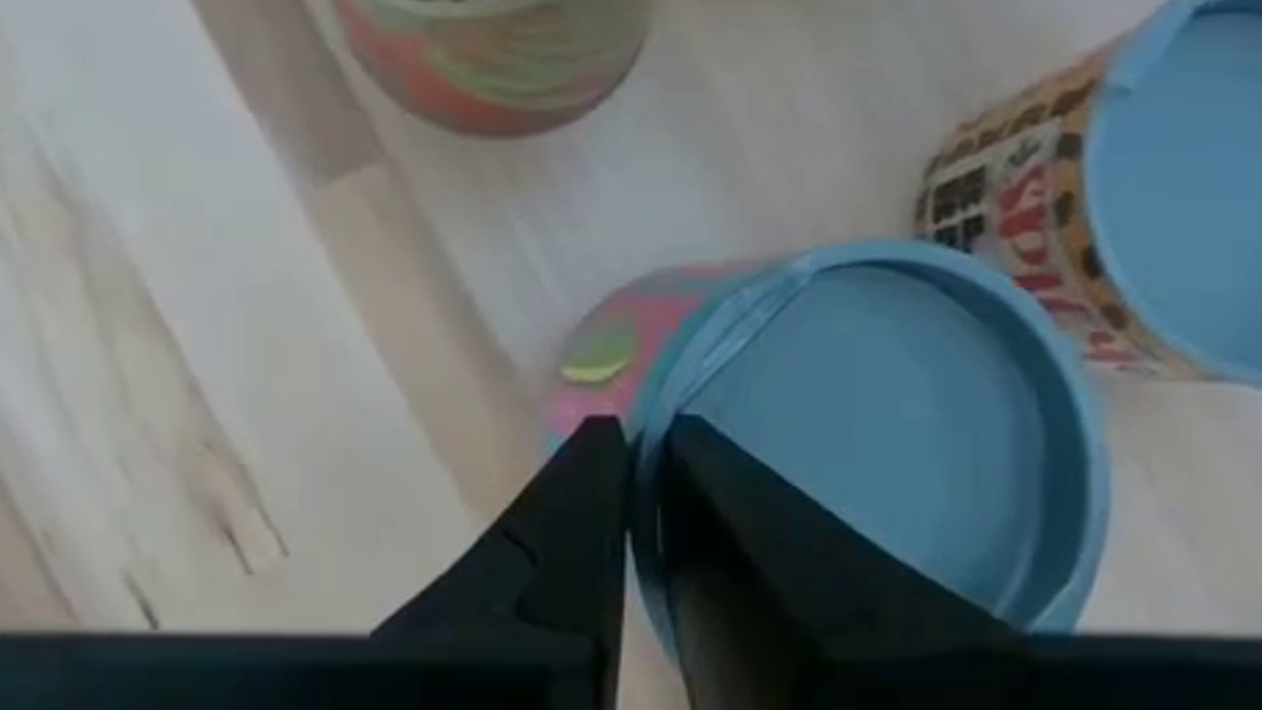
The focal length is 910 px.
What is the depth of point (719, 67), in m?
0.200
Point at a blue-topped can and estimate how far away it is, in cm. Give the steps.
Position in the image: (1188, 186)
Opposite edges: (1173, 1), (1173, 377)
Size in pixels = 377 - 1 = 376 px
True size: about 5.8 cm
Distance = focal length * true size / size in pixels = 910 * 5.8 / 376 = 14.0 cm
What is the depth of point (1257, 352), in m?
0.140
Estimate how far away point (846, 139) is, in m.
0.202
